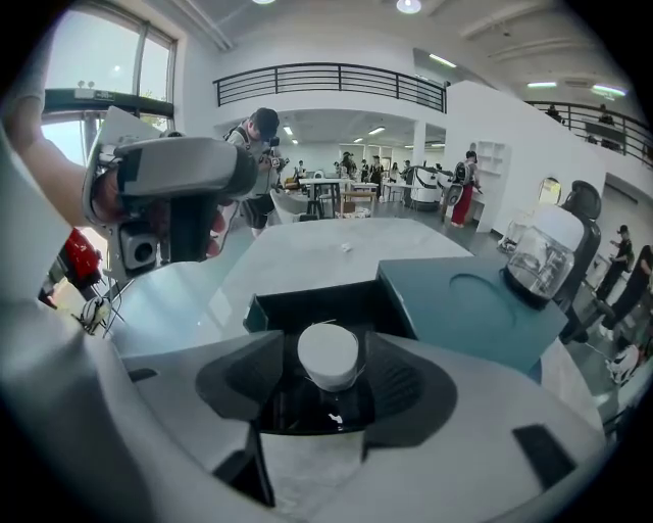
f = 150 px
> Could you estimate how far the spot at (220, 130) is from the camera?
2.58 m
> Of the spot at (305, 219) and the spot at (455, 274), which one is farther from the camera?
the spot at (305, 219)
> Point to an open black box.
(305, 301)
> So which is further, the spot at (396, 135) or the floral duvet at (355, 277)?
There isn't a floral duvet in this view.
